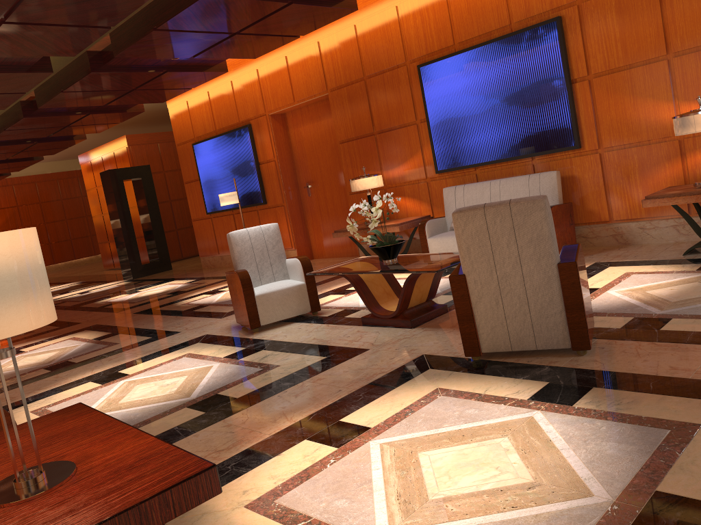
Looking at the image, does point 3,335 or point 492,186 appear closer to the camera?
point 3,335

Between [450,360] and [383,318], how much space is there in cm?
126

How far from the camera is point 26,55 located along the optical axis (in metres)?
6.76

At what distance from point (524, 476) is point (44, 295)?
1.81 m

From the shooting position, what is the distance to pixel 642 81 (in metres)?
6.17

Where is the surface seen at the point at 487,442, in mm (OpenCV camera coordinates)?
(598, 896, 2657)

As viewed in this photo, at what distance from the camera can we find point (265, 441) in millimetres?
3132

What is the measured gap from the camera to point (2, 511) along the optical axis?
5.34ft

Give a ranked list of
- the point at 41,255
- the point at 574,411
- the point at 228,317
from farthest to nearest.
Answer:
the point at 228,317
the point at 574,411
the point at 41,255

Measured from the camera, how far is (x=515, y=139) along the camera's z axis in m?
7.23

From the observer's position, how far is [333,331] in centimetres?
521

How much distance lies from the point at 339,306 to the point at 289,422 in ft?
9.63

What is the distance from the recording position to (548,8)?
6.70 metres

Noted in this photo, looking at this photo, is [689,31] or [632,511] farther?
[689,31]

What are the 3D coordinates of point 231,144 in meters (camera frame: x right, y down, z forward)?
(-2.21, -1.74, 11.26)

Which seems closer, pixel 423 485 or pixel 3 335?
pixel 3 335

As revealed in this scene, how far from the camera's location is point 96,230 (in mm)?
18141

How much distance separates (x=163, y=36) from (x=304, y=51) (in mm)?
2942

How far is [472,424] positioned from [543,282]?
1.00 m

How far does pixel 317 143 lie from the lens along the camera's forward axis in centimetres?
1026

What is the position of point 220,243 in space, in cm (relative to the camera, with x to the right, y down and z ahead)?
(-264, 11, 1230)

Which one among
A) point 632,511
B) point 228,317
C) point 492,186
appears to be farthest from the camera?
point 492,186

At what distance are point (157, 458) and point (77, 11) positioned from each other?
5.22 meters
